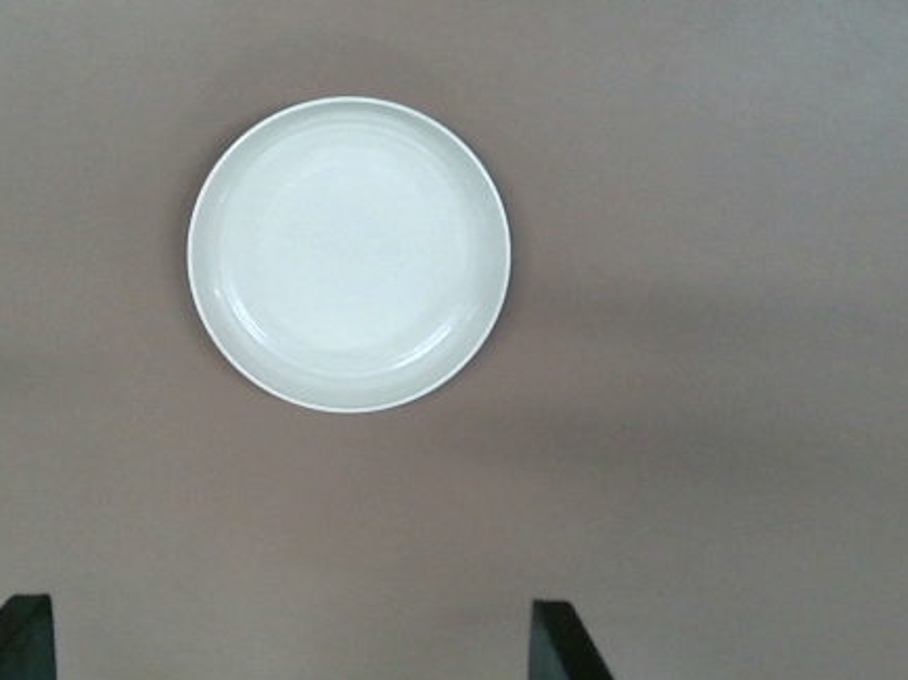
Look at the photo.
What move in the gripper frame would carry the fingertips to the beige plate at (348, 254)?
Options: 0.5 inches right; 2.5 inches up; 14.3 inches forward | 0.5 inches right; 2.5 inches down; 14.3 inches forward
0.5 inches right; 2.5 inches up; 14.3 inches forward

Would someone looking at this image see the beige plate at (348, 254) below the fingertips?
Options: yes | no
no

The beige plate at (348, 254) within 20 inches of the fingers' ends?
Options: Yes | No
Yes

